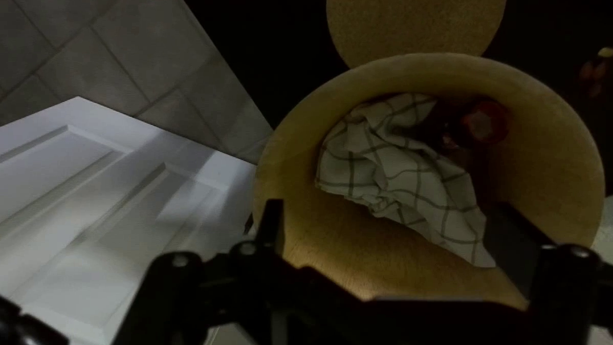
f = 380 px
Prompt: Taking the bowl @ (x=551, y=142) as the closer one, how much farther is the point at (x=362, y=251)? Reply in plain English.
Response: About 0.142 m further away.

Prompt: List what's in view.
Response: Round tan container, checked cloth, reddish object, tan round piece, white panelled door, tiled floor, black gripper

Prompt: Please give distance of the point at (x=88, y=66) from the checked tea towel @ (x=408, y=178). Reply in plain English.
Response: Approximately 1.272 m.

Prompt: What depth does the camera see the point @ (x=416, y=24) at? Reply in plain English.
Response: Roughly 0.402 m from the viewpoint.

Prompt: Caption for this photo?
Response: A checked cloth lies in a round, tan container beside a white panelled door.

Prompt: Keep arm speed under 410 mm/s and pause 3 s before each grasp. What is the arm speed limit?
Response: 410 mm/s

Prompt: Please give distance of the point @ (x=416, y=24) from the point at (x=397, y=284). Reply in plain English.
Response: They're about 0.287 m apart.

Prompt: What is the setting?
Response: It is a dimly lit indoor space with a grey tiled floor and a dark surface.

